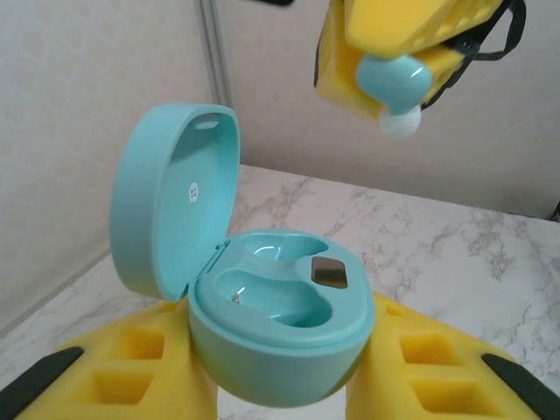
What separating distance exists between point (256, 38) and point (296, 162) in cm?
29.2

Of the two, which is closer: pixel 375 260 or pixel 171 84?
pixel 375 260

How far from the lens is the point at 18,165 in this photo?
0.477 m

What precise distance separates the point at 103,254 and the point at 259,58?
51.5 cm

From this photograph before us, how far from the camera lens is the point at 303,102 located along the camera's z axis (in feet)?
2.486

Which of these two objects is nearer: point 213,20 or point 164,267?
point 164,267

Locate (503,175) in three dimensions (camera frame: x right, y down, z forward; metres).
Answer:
(0.429, -0.065, 0.644)

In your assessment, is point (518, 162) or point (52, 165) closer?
point (52, 165)

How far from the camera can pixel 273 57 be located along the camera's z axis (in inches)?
28.80

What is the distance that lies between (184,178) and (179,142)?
0.40 inches

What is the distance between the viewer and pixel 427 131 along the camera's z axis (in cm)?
66.6

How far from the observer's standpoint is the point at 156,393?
0.051m

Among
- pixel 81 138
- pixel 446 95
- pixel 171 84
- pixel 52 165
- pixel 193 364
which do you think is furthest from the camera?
pixel 171 84

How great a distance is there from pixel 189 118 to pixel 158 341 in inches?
1.71

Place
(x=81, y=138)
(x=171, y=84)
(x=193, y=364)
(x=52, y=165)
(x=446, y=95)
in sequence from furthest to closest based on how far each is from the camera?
1. (x=171, y=84)
2. (x=446, y=95)
3. (x=81, y=138)
4. (x=52, y=165)
5. (x=193, y=364)

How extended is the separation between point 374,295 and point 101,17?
2.085 feet

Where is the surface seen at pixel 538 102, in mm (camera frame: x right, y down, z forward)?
(431, -176, 558)

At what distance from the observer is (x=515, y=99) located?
22.43 inches

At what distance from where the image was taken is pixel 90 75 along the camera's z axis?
21.26 inches

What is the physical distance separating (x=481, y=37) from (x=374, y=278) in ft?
1.363

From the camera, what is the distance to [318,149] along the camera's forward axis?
804mm

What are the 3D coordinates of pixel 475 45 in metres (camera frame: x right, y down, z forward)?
(0.080, -0.067, 0.137)

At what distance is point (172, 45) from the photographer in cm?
67.8
